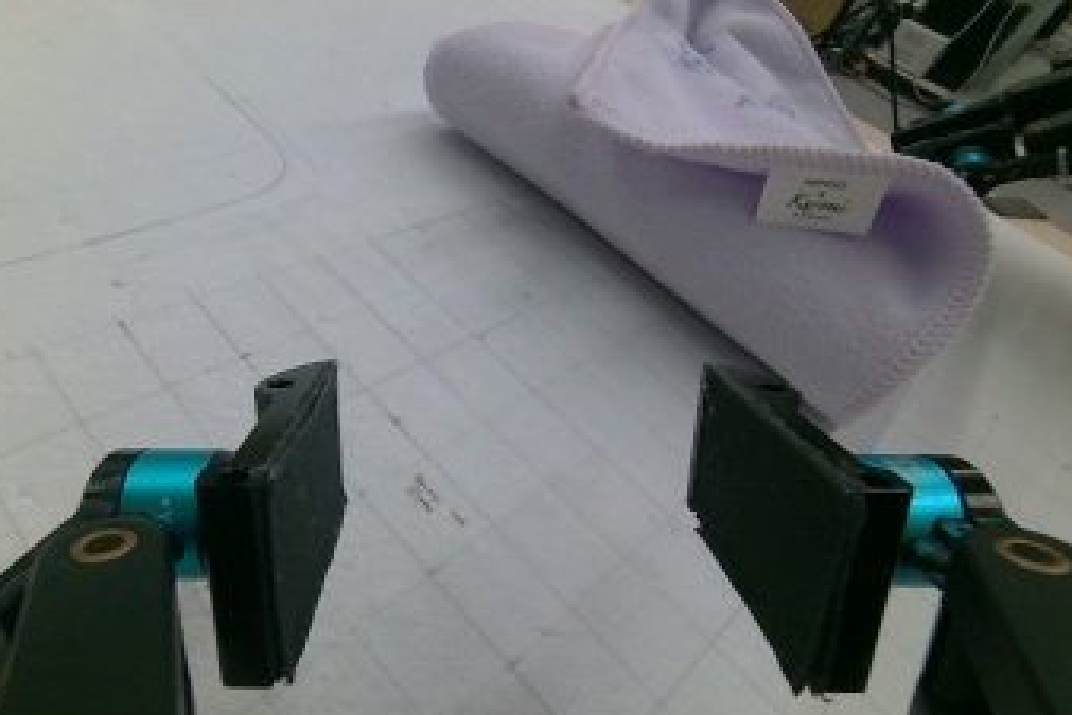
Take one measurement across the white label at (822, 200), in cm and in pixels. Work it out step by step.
Real size ≈ 1.6 cm
Endpoints: (818, 231), (826, 171)
Size in the image = √((826 - 818)² + (231 - 171)²) = 61 px
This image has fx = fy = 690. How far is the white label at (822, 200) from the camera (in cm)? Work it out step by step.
Distance from the camera = focal length · real size / size in the image = 690 · 1.6 / 61 = 18.1 cm
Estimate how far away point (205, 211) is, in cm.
20.4
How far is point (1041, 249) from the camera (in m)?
0.349
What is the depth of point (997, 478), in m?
0.210
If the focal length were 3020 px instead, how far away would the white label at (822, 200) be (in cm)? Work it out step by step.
Distance from the camera = focal length · real size / size in the image = 3020 · 1.6 / 61 = 79.2 cm
